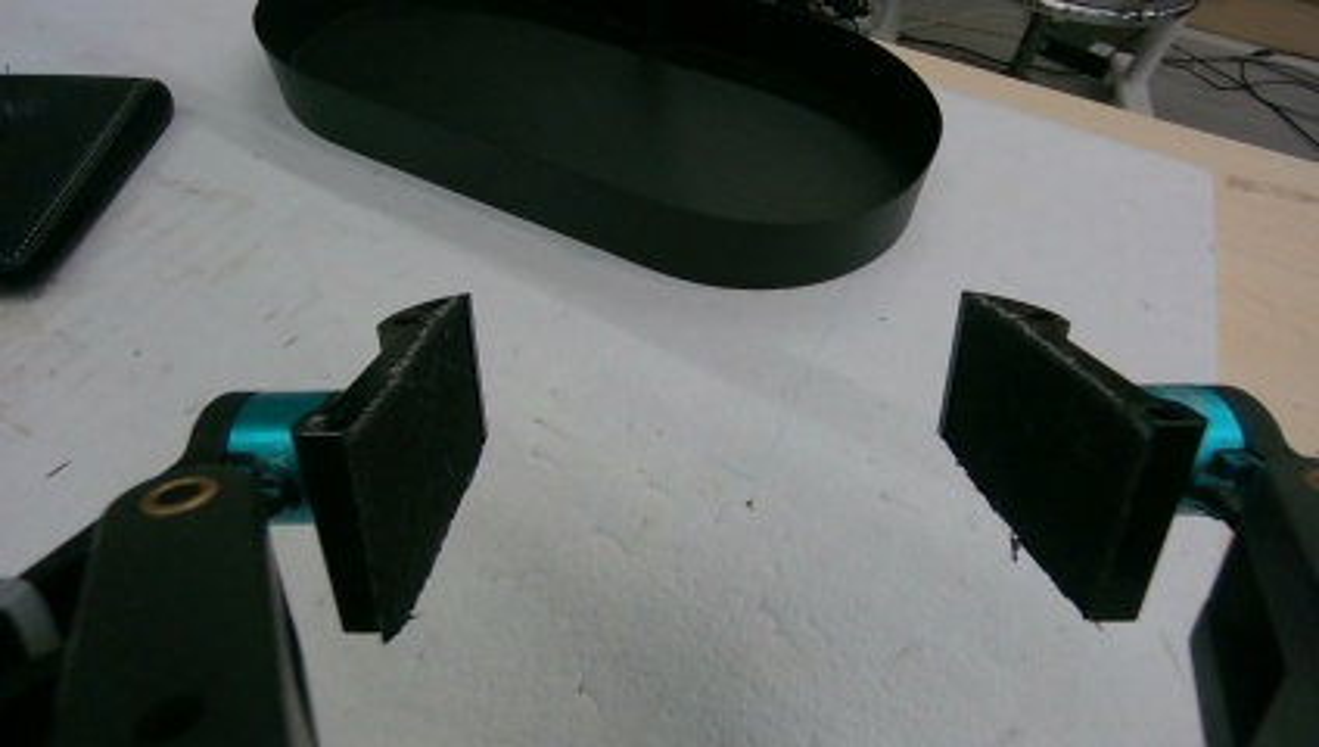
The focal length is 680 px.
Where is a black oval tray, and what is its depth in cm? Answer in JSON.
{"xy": [698, 132], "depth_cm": 28.9}
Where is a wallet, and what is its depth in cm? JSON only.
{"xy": [85, 122], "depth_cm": 25.0}
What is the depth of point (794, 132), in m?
0.29
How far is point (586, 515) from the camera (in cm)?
17.9
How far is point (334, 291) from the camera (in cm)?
22.3
